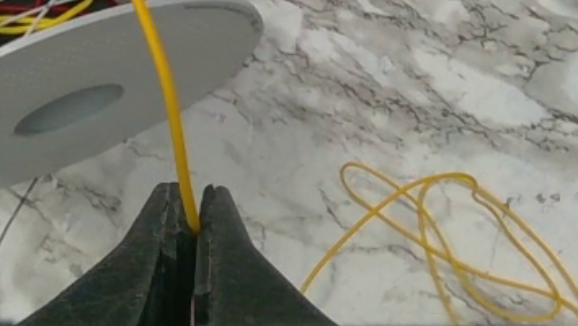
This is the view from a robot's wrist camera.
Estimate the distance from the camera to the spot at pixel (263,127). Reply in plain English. Estimated at 16.1 inches.
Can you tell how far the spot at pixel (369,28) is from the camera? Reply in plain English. Close to 16.1 inches.
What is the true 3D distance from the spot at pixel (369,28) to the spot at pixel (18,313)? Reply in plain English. approx 10.5 inches
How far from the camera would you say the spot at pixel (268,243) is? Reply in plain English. 15.5 inches from the camera.
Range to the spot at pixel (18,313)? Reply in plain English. Somewhere near 16.3 inches.
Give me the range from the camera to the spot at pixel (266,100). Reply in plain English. About 16.2 inches.
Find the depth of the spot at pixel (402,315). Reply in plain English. Estimated at 14.7 inches.
